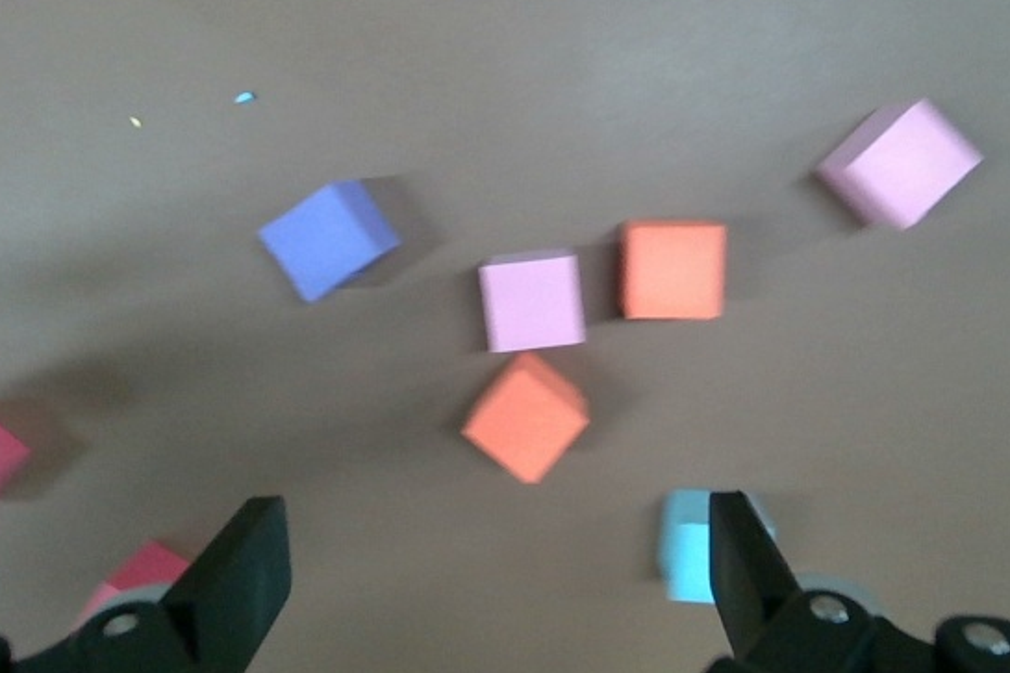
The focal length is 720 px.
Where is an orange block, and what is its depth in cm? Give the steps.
Pixel: (532, 410)
Edges: (494, 460), (562, 376)
Size in pixels = sqrt((562 - 494)^2 + (460 - 376)^2) = 108 px
Actual size: about 7.6 cm
Distance from the camera = focal length * actual size / size in pixels = 720 * 7.6 / 108 = 50.7 cm
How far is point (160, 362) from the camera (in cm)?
55.8
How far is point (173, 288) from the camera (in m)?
0.552
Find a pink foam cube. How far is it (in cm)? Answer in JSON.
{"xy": [907, 156], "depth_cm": 47.0}
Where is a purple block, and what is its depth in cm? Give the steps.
Pixel: (529, 290)
Edges: (526, 252), (538, 348)
Size in pixels = sqrt((538 - 526)^2 + (348 - 252)^2) = 97 px
Actual size: about 6.5 cm
Distance from the camera = focal length * actual size / size in pixels = 720 * 6.5 / 97 = 48.2 cm
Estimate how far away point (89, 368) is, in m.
0.560
